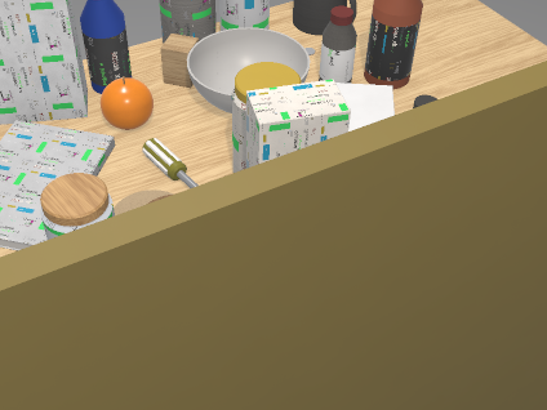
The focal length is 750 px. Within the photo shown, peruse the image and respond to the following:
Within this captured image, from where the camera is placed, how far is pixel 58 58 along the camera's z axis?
954mm

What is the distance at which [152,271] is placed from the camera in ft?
1.23

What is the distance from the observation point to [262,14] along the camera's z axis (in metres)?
1.09

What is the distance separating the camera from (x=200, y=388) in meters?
0.47

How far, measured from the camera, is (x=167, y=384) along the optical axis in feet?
1.47

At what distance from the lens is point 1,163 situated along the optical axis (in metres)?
0.93

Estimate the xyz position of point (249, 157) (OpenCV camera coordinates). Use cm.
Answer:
(-2.6, -5.2, 82.9)

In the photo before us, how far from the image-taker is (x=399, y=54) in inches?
41.23

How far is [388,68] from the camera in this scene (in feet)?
3.49

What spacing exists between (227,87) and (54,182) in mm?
370

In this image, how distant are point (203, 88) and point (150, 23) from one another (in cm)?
157.7

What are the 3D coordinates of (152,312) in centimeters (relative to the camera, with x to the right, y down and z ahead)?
(-6.4, 5.7, 39.7)

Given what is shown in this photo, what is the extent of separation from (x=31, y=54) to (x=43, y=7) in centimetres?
7.0

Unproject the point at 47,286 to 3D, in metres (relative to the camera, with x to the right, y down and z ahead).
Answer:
(-0.105, 0.038, 0.344)

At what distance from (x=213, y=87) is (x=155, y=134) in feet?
0.40

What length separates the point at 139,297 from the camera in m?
0.38

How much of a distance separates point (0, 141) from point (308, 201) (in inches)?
26.47
